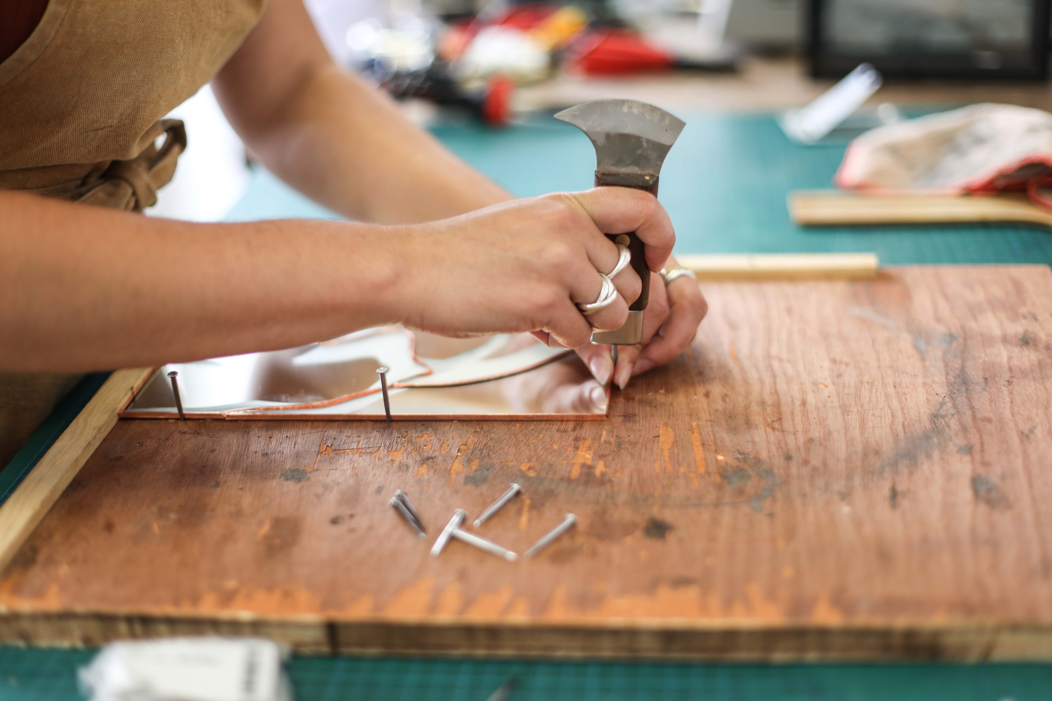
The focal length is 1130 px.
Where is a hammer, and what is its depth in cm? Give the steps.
Location: (627, 165)
Endpoints: (625, 100), (633, 344)
Size in pixels = sqrt((633 - 625)**2 + (344 - 100)**2) = 244 px
True size ~ 15.0 cm
Distance from the camera = focal length * true size / size in pixels = 1130 * 15.0 / 244 = 69.5 cm
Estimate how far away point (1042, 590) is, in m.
0.611
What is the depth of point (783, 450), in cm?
72.2
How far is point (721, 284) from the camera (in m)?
0.932
